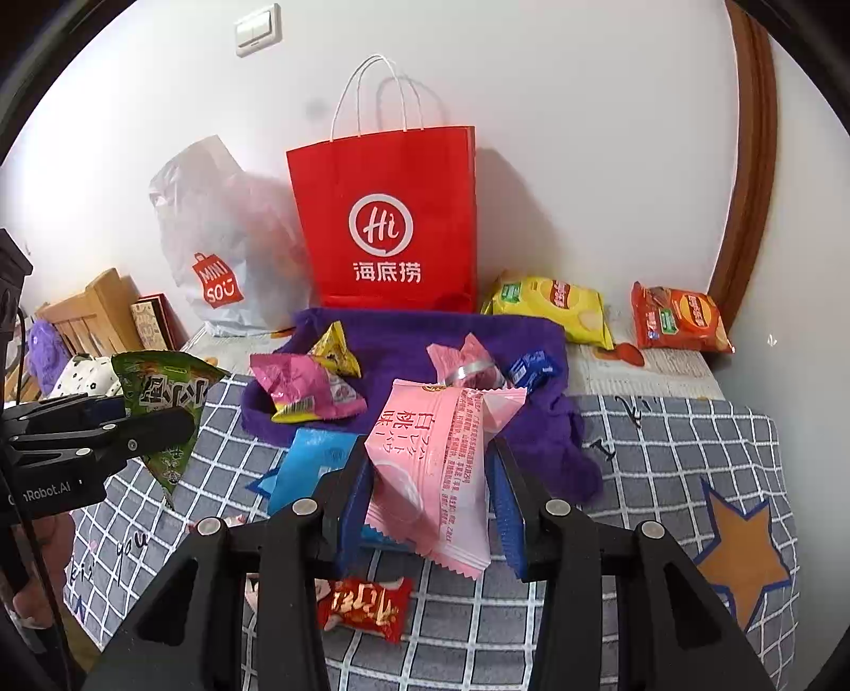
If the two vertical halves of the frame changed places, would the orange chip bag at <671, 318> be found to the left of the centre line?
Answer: Yes.
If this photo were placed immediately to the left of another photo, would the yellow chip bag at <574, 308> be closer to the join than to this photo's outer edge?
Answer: Yes.
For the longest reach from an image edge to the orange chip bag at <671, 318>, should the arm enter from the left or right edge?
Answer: Left.
